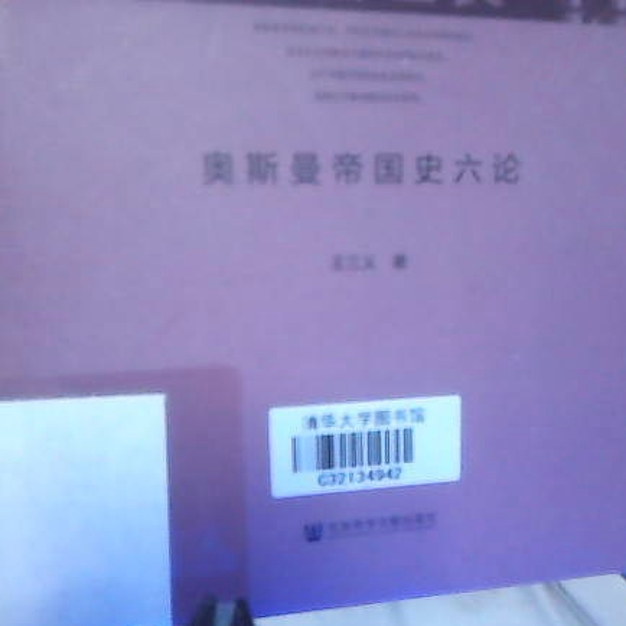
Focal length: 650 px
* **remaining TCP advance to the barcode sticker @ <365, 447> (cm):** 4
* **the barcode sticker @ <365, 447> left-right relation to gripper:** right
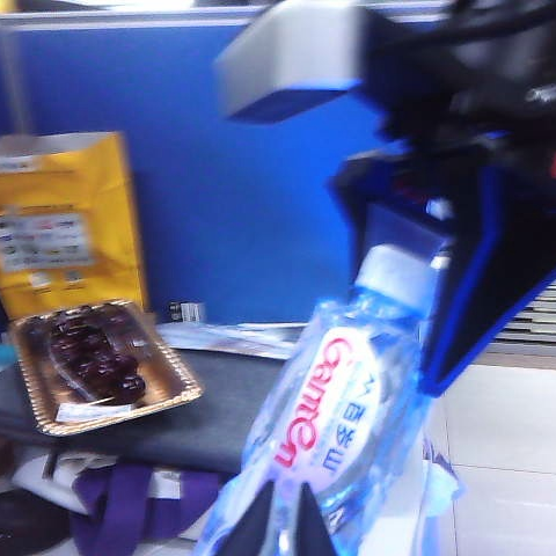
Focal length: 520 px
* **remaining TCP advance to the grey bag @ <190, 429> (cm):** 30
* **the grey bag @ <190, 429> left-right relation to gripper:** left
